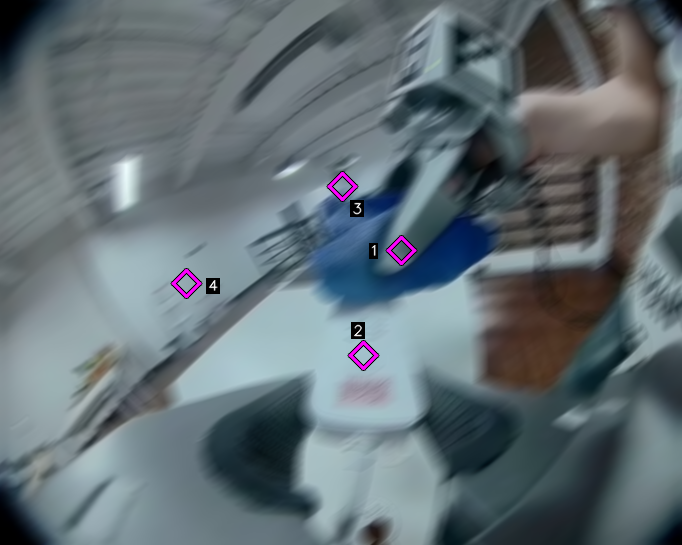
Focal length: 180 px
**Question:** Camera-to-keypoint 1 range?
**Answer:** ~0.117 m

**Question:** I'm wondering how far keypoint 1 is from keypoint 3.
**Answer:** ~0.849 m

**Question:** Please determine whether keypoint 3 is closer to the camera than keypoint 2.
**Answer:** No

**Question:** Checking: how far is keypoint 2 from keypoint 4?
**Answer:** ~3.954 m

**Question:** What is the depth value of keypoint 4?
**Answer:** ~2.824 m

